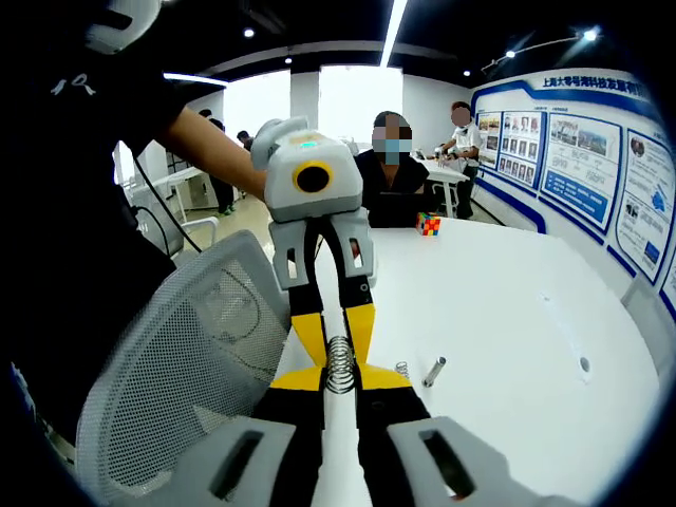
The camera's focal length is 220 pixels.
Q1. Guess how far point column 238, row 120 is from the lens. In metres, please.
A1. The camera sees point column 238, row 120 at a depth of 3.991 m.

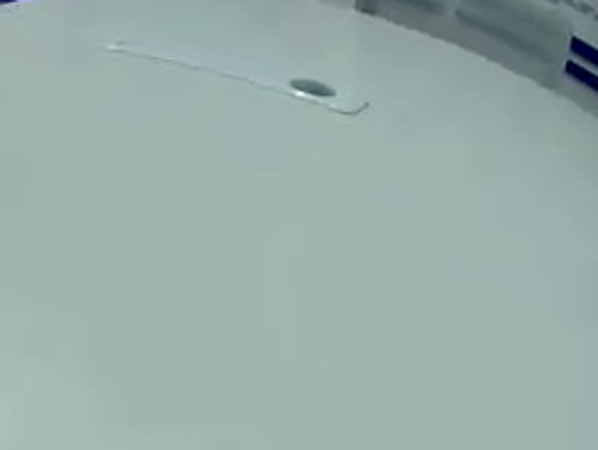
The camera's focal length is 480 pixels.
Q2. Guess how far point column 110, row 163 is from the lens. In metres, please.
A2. The camera sees point column 110, row 163 at a depth of 0.261 m.

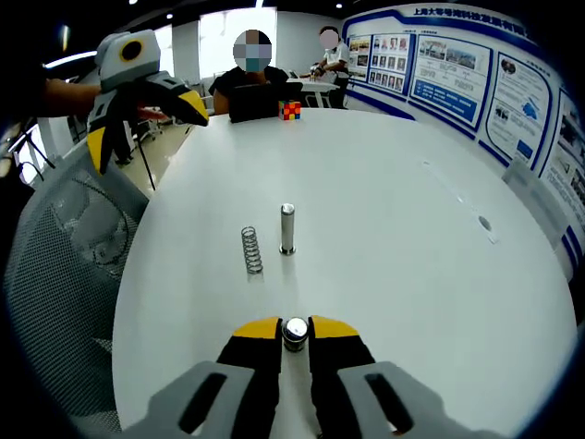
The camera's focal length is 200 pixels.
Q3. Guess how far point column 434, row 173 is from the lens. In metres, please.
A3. The camera sees point column 434, row 173 at a depth of 0.358 m.

